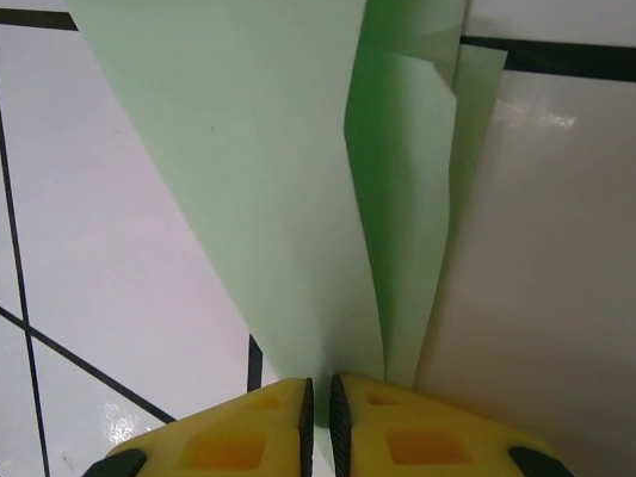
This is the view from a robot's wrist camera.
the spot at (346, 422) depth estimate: 7.6 centimetres.
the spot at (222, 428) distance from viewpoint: 7.0 centimetres.
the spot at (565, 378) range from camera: 7.1 centimetres.
